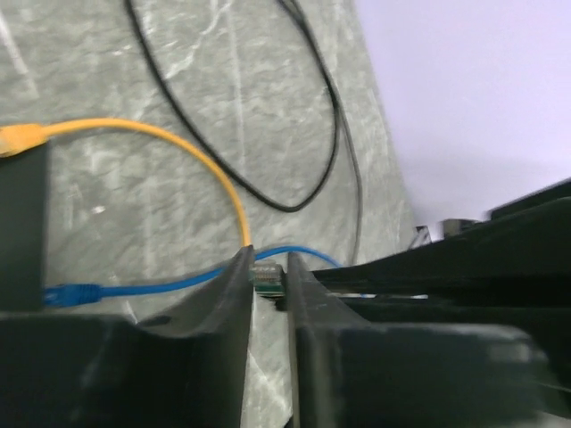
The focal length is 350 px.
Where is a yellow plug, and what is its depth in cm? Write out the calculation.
Position in the image: (22, 137)
Endpoints: (21, 124), (24, 151)
Span in pixels = √((24 - 21)² + (151 - 124)²) = 27 px
True span ≈ 1.3 cm
Distance = focal length · true span / span in pixels = 350 · 1.3 / 27 = 16.9 cm
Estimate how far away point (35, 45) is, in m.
0.217
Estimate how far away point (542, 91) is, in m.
0.575
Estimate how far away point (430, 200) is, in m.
0.741
